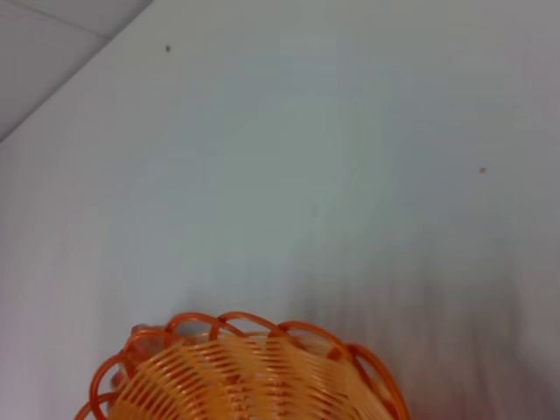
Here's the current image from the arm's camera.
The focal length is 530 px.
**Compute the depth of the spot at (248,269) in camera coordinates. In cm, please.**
32

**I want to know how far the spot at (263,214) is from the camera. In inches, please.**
13

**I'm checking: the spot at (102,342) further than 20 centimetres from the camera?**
Yes

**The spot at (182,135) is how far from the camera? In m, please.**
0.40

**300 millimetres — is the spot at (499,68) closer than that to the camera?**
Yes

